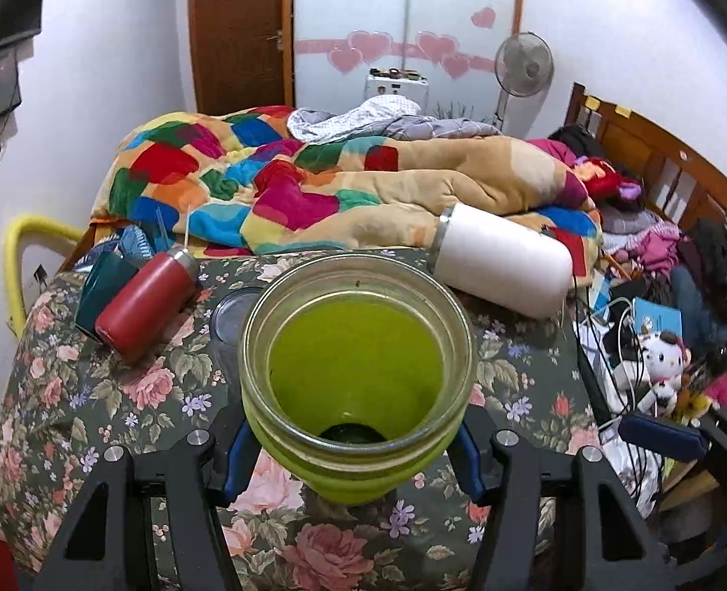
1. Which is the closer of the two, the spot at pixel (x=385, y=342) or the patchwork quilt at (x=303, y=192)?
the spot at pixel (x=385, y=342)
2. Is it the spot at pixel (x=313, y=144) or the teal cup that's farther from the camera?
the spot at pixel (x=313, y=144)
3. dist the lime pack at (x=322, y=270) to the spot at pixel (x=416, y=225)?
no lime pack in view
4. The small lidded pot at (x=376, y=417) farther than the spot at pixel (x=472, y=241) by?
not in the image
5. Give the pixel coordinates of the red bottle.
(x=145, y=305)
6. Give a pixel on a white flask, and its distance along the optical axis in millimeters.
(x=501, y=265), 253 mm
